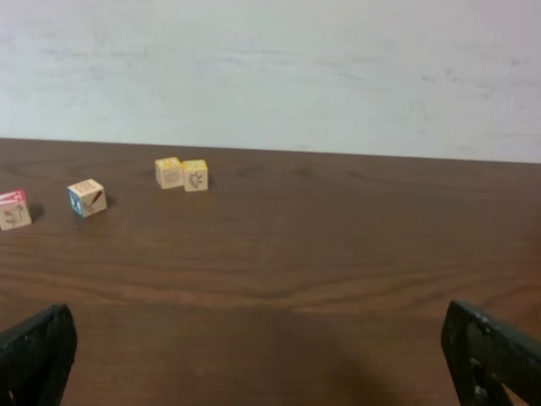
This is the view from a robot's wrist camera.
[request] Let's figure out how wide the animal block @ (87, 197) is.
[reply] About 3.5 centimetres.
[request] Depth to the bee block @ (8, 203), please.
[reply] About 38.5 centimetres.
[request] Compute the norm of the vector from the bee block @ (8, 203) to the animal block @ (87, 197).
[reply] About 7.7 centimetres.
